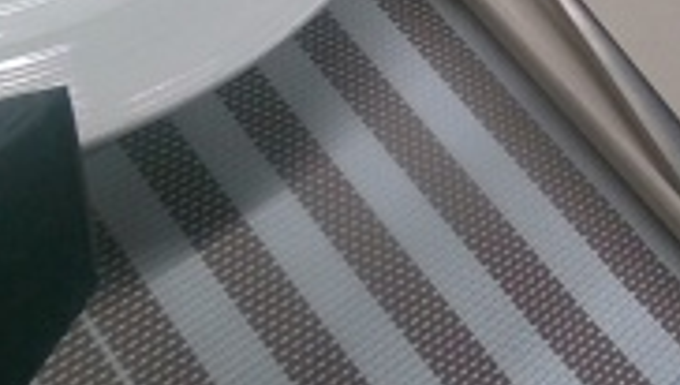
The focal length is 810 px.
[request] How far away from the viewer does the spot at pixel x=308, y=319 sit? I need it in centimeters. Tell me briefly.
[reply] Its depth is about 15.8 cm.
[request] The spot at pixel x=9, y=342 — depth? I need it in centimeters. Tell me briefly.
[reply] I'd estimate 7.8 cm.
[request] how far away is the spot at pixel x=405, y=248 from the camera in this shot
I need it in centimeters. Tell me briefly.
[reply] I'd estimate 16.7 cm.
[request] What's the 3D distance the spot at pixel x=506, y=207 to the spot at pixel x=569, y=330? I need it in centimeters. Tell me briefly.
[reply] I'd say 3.0 cm.
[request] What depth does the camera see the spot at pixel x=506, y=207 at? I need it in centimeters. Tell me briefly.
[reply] It's about 17.3 cm away.
